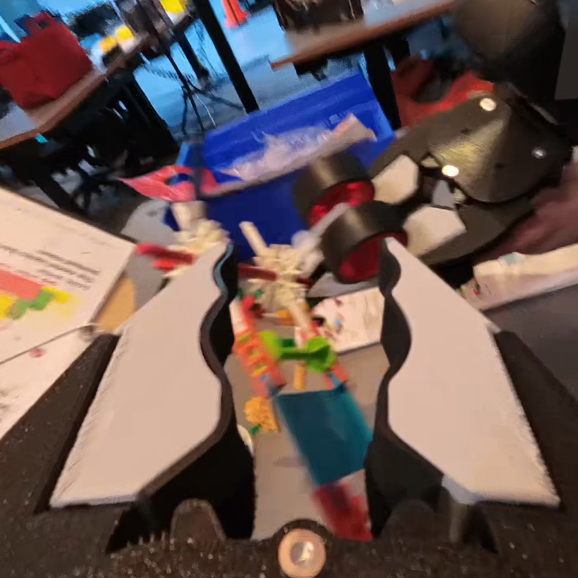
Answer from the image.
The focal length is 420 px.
Question: how far away is the spot at pixel [137, 346] from the camera in this shot
Use inches. Answer in JSON.
Answer: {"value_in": 3.6}

Question: the spot at pixel [273, 487] vs the spot at pixel [425, 280], which is further away
Answer in JSON.
Answer: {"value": "spot at pixel [273, 487]"}

Question: Estimate how far from the lens the spot at pixel [144, 229] is. Use inches. Answer in JSON.
Answer: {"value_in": 29.6}

Question: Give me the depth of the spot at pixel [324, 146]. Use inches. Answer in JSON.
Answer: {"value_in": 16.5}

Question: What's the camera's distance to the spot at pixel [114, 516] in inches? Answer in JSON.
Answer: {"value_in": 2.4}

Question: Work out how far the spot at pixel [568, 123] is from the camera's viewpoint. Use inches. Answer in JSON.
Answer: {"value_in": 7.7}

